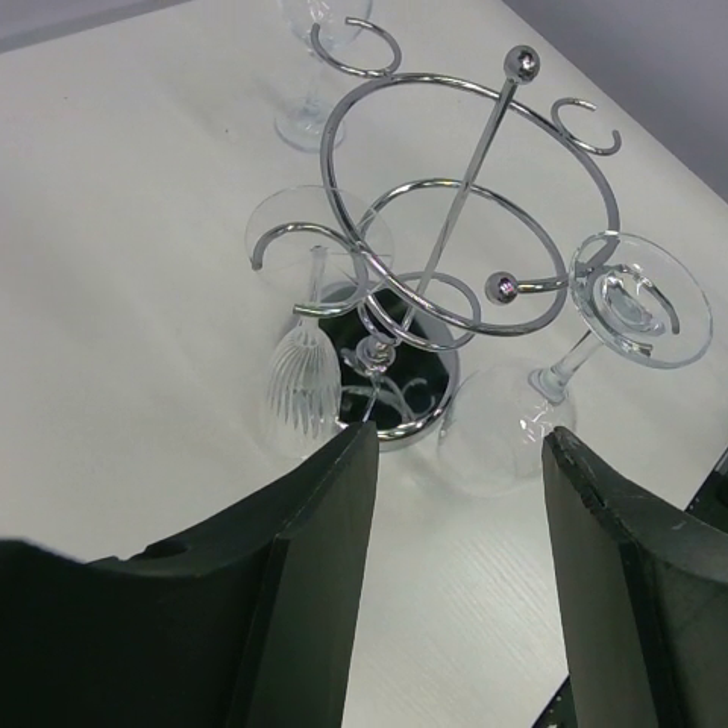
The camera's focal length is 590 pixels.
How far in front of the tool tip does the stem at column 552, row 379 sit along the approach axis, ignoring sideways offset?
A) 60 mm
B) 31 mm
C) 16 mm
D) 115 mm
D
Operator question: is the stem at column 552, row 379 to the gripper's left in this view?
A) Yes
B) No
B
